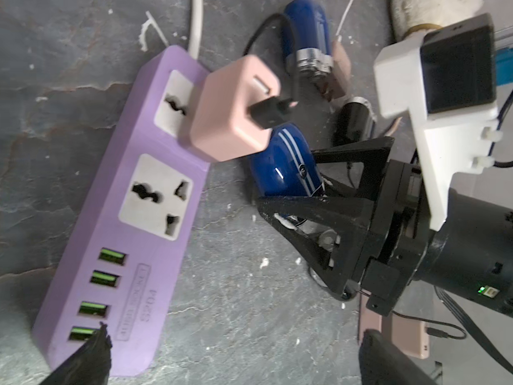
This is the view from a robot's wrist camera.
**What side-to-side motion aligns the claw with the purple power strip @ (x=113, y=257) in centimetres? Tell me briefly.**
From here, 5.7 cm left.

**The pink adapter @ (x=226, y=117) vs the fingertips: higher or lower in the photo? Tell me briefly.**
The pink adapter @ (x=226, y=117) is higher in the photo.

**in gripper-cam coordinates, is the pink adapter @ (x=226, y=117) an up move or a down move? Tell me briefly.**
It's up.

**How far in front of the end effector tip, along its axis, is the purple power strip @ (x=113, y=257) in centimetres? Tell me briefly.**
Roughly 4.2 cm ahead of the tips.

